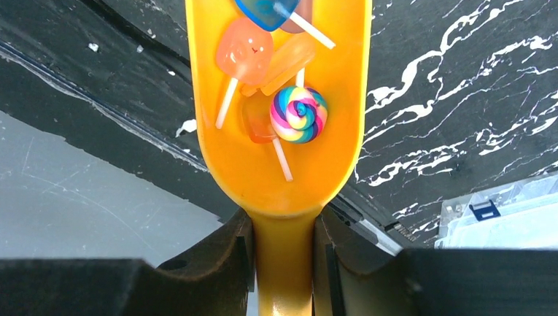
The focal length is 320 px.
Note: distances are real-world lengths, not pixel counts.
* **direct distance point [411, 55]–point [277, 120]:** 17.3 cm
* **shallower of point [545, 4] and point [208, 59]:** Point [208, 59]
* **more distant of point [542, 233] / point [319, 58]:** Point [542, 233]
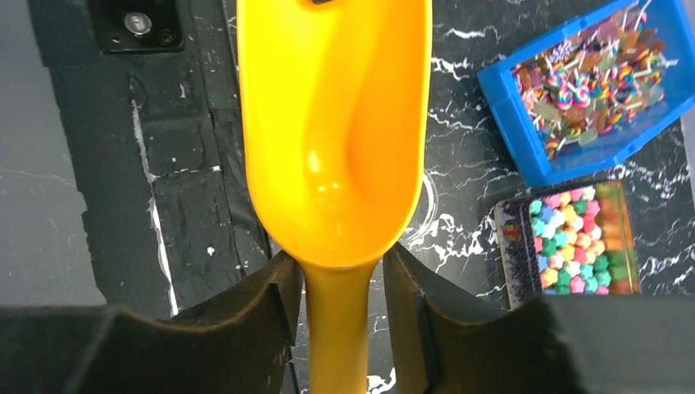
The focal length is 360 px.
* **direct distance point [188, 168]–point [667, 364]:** 35.1 cm
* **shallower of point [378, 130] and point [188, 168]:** Point [378, 130]
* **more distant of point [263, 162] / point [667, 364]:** Point [263, 162]
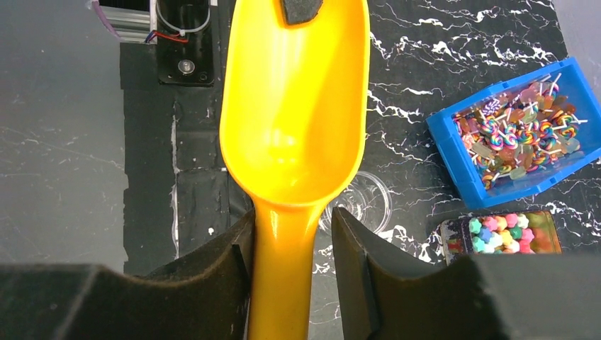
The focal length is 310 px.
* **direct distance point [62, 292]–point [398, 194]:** 45.8 cm
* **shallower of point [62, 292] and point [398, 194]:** Point [62, 292]
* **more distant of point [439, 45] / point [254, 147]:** Point [439, 45]
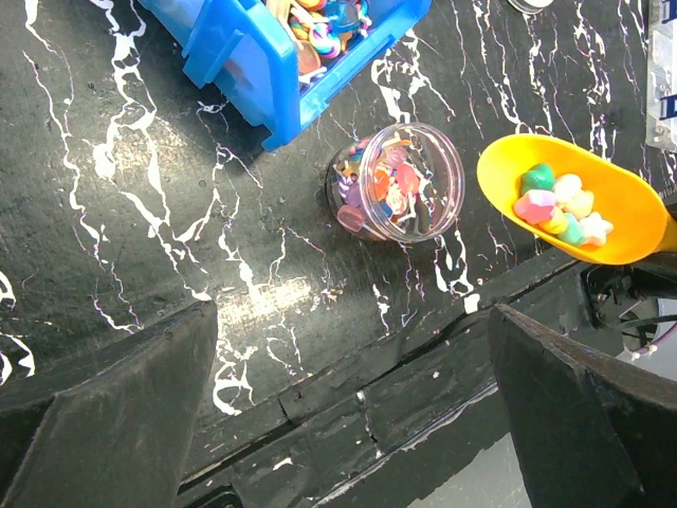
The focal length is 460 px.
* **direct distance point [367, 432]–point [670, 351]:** 46.5 cm
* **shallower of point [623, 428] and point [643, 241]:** Point [623, 428]
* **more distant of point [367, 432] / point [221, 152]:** Point [367, 432]
